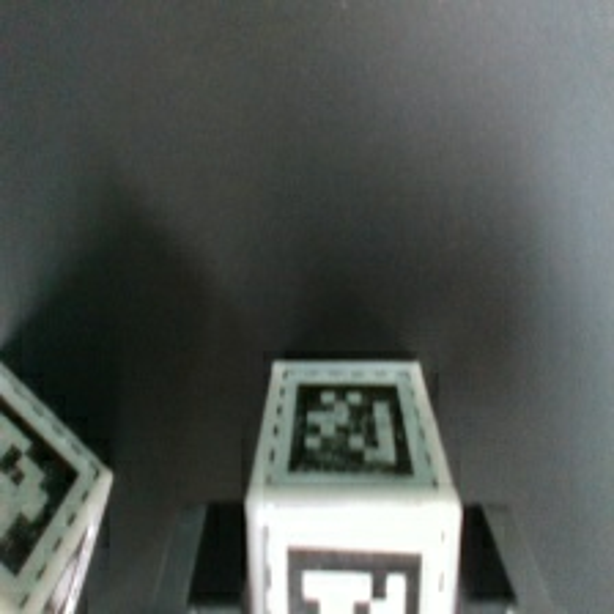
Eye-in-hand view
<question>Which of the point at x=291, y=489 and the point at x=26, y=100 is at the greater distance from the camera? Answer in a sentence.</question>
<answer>Looking at the point at x=291, y=489 and the point at x=26, y=100, the one further back is the point at x=26, y=100.</answer>
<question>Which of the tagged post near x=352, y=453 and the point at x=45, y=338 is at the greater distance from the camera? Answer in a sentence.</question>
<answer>Looking at the tagged post near x=352, y=453 and the point at x=45, y=338, the one further back is the point at x=45, y=338.</answer>
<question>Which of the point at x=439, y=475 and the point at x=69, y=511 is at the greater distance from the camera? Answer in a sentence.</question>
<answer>Looking at the point at x=439, y=475 and the point at x=69, y=511, the one further back is the point at x=69, y=511.</answer>
